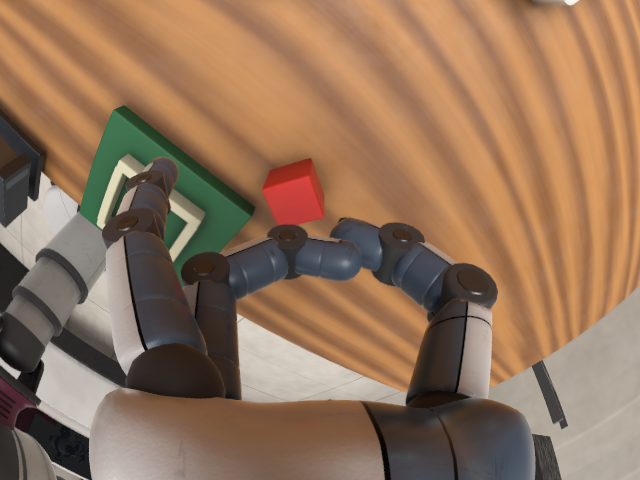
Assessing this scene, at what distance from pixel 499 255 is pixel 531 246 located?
0.048 m

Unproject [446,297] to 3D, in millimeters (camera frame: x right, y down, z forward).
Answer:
(43, 19, 88)

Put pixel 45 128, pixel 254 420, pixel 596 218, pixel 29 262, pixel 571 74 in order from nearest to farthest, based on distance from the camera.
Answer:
pixel 254 420 < pixel 571 74 < pixel 45 128 < pixel 596 218 < pixel 29 262

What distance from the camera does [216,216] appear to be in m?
0.240

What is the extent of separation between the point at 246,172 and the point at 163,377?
21.7 cm

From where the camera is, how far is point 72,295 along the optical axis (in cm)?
43.6

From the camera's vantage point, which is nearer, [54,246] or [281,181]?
[281,181]

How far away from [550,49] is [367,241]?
25.0 centimetres

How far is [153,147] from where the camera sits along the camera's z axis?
7.83 inches

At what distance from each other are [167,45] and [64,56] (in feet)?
0.412

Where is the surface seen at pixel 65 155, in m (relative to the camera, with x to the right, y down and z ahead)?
(-0.278, -0.092, 0.212)

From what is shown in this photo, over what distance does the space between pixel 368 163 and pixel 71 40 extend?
0.308 metres

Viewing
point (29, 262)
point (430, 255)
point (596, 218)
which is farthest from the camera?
point (29, 262)

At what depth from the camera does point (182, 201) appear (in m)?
0.221

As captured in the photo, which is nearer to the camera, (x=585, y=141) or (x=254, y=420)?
(x=254, y=420)

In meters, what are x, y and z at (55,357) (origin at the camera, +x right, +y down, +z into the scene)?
(-2.241, 0.995, 1.509)

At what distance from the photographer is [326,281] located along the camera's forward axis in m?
0.312

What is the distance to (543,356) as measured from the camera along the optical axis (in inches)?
18.60

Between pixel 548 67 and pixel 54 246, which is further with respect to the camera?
pixel 54 246

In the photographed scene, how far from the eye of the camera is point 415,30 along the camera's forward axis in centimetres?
16.0

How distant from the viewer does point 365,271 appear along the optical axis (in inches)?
11.90

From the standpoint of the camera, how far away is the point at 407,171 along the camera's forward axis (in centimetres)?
23.2

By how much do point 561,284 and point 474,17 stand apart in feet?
1.286
